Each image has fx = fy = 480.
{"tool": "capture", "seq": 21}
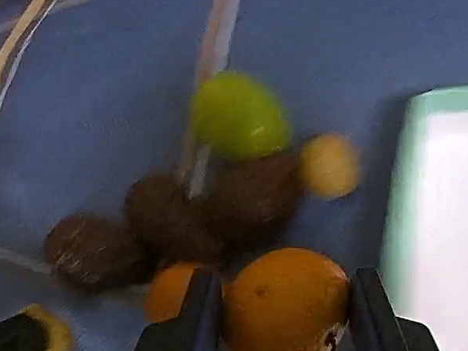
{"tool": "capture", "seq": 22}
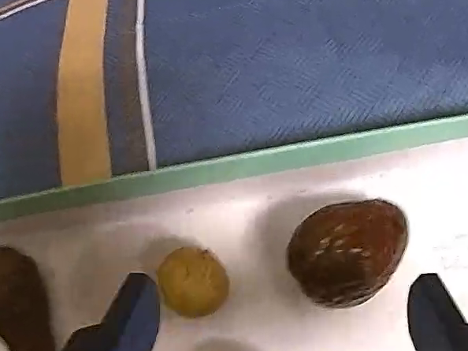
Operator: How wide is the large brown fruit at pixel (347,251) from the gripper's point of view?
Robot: 3.8cm
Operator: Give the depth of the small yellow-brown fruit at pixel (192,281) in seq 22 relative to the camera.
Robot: 15.5cm
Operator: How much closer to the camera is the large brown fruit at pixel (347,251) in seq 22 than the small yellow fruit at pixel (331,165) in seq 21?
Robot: 4.6cm
